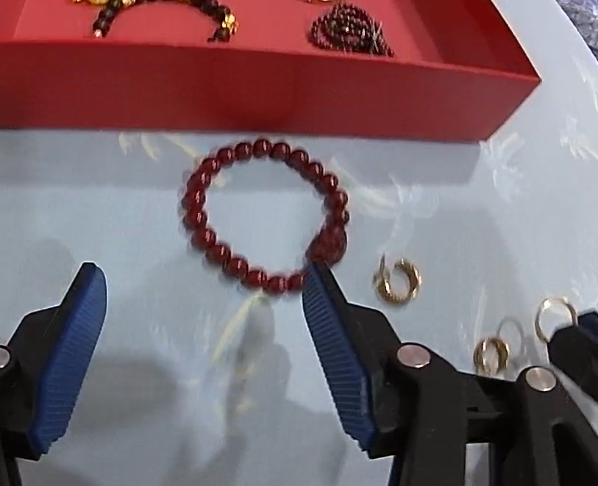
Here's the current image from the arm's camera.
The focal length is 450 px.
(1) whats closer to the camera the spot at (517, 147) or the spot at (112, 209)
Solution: spot at (112, 209)
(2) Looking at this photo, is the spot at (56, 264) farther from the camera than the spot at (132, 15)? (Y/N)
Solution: N.
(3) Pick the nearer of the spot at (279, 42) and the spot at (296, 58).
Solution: spot at (296, 58)
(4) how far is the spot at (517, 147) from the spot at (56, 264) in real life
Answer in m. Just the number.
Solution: 0.239
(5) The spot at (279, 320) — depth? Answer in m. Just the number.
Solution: 0.159
